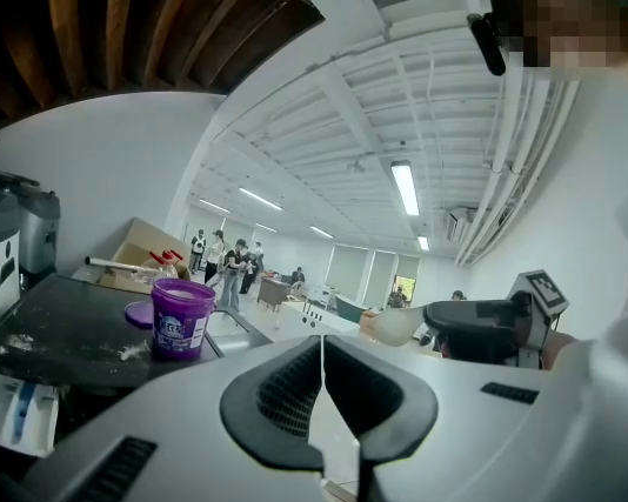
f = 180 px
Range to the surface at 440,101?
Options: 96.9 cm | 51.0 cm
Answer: 96.9 cm
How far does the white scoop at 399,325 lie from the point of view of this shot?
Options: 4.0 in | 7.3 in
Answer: 7.3 in
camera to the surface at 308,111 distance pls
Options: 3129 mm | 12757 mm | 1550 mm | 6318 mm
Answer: 1550 mm
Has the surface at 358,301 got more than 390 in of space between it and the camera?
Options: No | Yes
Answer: No
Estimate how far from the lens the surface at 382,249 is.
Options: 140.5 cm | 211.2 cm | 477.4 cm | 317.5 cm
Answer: 477.4 cm
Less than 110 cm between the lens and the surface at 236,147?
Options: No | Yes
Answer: No
